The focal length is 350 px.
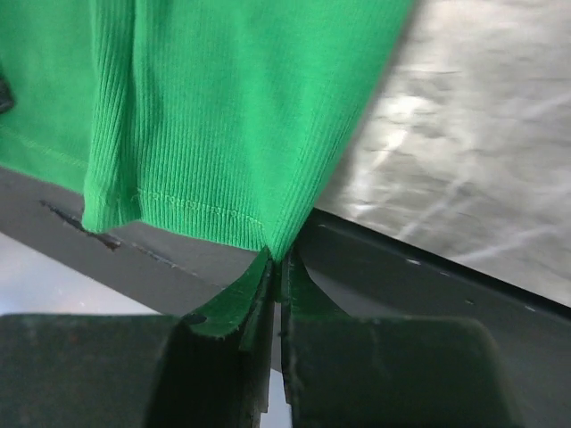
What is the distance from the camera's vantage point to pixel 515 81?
0.089m

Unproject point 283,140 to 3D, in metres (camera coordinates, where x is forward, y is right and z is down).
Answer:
(0.115, -0.003, -0.024)

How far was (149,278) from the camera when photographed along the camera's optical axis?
209 mm

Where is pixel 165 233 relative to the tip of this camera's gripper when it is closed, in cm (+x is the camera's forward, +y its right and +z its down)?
(3.0, -6.0, -0.8)

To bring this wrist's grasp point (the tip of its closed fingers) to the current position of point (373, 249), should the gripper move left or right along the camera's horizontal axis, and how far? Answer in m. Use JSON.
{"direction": "right", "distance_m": 0.037}

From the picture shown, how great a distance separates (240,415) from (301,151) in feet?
0.245

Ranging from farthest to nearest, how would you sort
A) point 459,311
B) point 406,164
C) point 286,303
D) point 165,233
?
point 165,233, point 459,311, point 406,164, point 286,303

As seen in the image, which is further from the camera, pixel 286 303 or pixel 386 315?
pixel 386 315

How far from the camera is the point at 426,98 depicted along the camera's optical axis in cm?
10.0

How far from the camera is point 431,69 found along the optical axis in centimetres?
9.6

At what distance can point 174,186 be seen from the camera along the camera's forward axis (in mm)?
135

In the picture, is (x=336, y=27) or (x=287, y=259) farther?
(x=287, y=259)

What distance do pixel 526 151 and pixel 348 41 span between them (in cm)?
5.8

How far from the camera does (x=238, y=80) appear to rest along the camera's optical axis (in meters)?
0.115

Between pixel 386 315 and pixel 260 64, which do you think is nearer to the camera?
pixel 260 64

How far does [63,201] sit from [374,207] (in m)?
0.177

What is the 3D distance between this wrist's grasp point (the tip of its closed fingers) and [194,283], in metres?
0.069

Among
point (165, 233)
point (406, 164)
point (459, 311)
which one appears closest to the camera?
point (406, 164)

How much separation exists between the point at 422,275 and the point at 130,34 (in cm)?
13.4

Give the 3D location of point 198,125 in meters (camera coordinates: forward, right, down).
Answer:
(0.124, -0.033, -0.031)

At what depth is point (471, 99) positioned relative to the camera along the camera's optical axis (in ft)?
0.314

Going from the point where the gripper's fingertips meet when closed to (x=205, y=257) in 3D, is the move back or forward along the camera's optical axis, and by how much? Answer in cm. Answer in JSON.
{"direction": "forward", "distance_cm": 2.8}

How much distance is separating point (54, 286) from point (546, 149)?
0.336 metres

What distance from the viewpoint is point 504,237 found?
0.113 metres

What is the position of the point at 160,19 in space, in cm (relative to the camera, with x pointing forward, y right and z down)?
(11.1, -4.2, -6.1)

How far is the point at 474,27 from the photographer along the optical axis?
87mm

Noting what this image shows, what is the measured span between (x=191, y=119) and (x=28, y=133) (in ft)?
0.311
